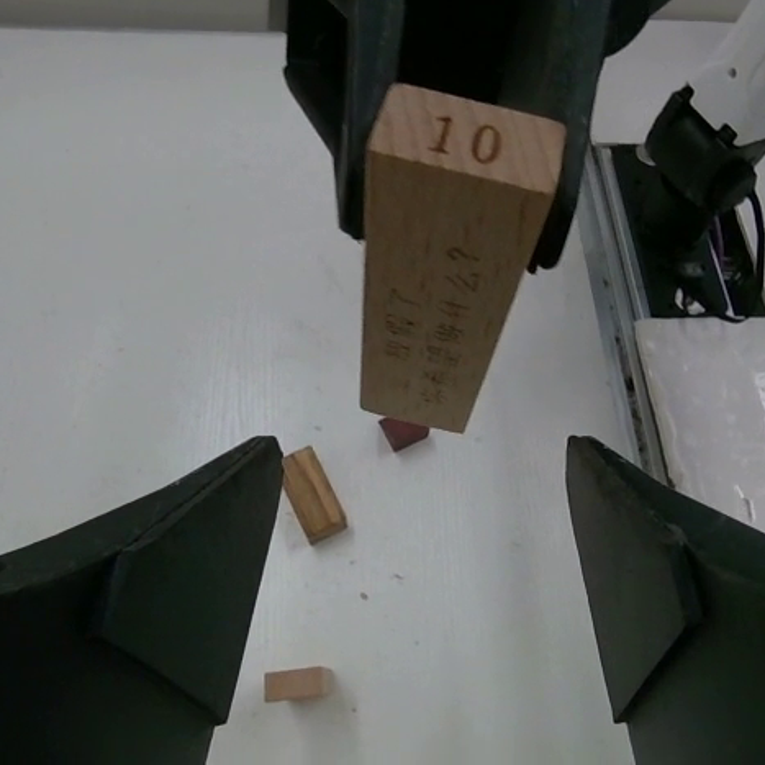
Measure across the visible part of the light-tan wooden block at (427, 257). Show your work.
Real size ≈ 2.3 cm
Edge pixels: (366, 243), (519, 280)
Size in the image = √((519 - 366)² + (280 - 243)²) = 157 px
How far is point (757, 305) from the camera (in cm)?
58.9
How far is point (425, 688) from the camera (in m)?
0.421
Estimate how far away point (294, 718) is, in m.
0.406
